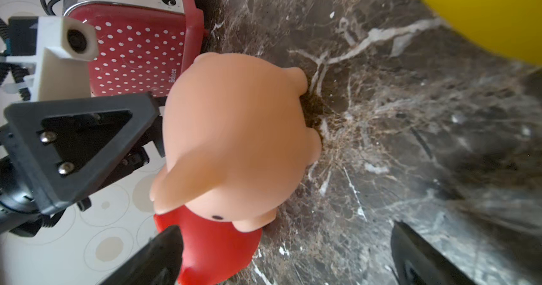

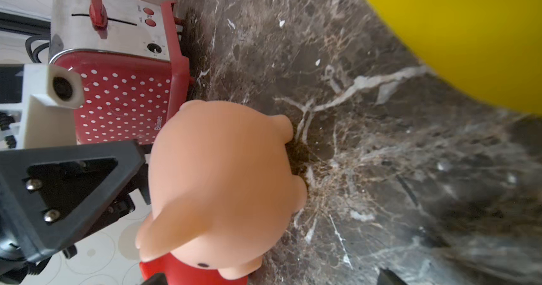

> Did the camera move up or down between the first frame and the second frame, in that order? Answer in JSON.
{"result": "up"}
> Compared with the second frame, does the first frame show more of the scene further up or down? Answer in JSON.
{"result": "down"}
